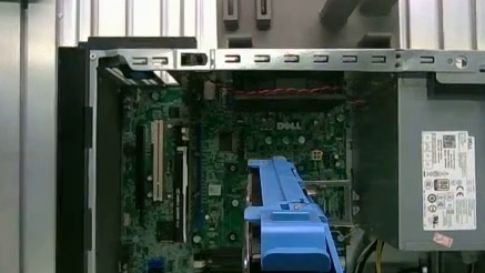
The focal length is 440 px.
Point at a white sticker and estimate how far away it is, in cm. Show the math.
Position in the image: (447, 150)
Opposite edges: (448, 131), (448, 230)
Apparent size = 230 - 131 = 99 px
True size ≈ 7.7 cm
Distance from the camera = focal length · true size / apparent size = 440 · 7.7 / 99 = 34.2 cm
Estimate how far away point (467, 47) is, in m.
0.514
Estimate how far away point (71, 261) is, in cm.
31.9
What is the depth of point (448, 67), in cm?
33.5
